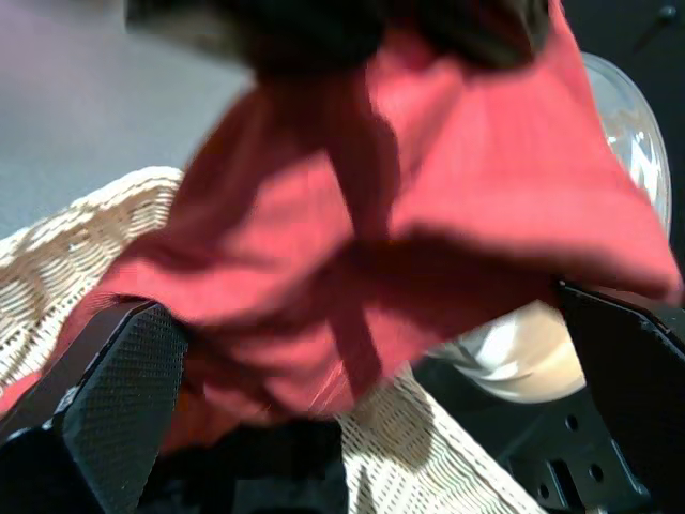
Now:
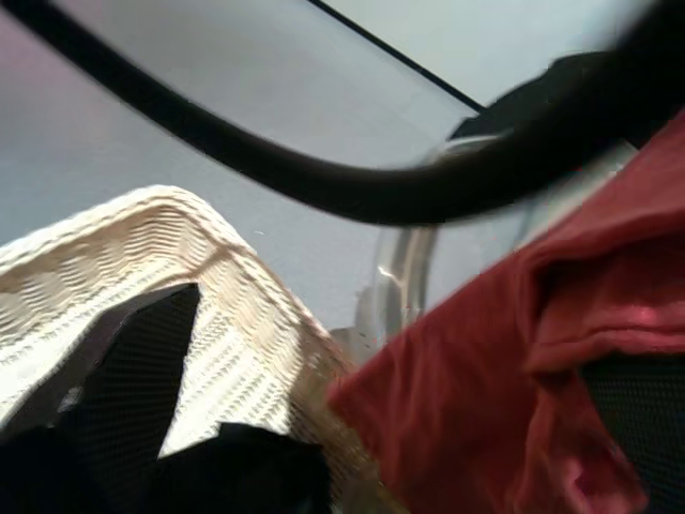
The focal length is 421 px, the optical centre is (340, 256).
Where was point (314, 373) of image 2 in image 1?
hidden
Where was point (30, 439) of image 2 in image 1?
on the gripper
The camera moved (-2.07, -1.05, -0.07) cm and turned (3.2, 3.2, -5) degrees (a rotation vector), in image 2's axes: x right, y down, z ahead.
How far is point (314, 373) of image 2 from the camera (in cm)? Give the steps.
Same point in image 1: hidden, so can't triangulate
Depth by eye: about 32.1 cm
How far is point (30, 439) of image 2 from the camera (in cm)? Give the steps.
Same point in image 1: it moves with the camera, so can't triangulate
Depth by eye: about 5.5 cm
